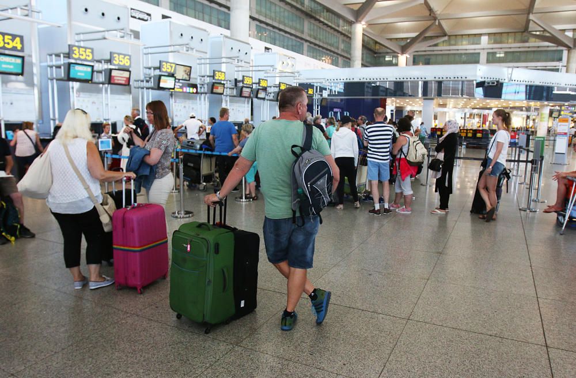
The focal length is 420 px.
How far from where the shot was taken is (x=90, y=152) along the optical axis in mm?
3604

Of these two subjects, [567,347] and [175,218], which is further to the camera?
[175,218]

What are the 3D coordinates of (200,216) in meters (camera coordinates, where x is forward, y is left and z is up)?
(6.91, 1.43, -0.44)

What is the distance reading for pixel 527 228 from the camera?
6.54 meters

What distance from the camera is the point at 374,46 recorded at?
2579 inches

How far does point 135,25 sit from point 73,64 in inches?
388

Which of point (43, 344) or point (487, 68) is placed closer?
point (43, 344)

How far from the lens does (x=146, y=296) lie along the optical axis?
12.2ft

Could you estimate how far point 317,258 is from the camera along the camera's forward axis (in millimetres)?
4836

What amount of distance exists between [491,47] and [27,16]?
63.9 m

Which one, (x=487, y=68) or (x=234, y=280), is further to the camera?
(x=487, y=68)

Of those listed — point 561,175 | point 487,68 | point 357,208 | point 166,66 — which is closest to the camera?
point 561,175

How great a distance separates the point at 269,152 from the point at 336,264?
2183 millimetres

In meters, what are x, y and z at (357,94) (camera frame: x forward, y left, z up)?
(28.05, -4.65, 6.24)

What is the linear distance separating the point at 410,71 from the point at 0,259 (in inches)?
1020

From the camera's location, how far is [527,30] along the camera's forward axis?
53375 mm

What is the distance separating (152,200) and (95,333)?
169cm

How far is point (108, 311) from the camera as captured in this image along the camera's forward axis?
133 inches

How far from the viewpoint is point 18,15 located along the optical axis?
10.5m

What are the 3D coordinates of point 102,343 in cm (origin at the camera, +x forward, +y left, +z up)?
(288, 126, -105)

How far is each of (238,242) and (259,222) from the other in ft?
11.6

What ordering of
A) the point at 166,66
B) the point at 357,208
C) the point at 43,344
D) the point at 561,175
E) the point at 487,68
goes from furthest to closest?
the point at 487,68 > the point at 166,66 > the point at 357,208 > the point at 561,175 > the point at 43,344

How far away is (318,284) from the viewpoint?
4078 mm
